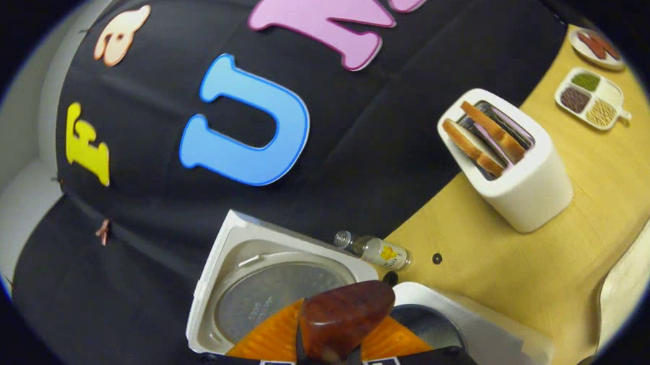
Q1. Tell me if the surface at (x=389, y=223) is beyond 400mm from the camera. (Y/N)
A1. Y.

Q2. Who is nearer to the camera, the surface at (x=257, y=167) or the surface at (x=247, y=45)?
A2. The surface at (x=247, y=45).

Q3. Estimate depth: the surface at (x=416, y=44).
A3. 382mm.

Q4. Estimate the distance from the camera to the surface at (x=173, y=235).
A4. 590mm.

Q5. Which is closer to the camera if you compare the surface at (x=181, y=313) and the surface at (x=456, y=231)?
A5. The surface at (x=456, y=231).

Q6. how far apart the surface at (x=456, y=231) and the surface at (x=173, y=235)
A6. 772mm.

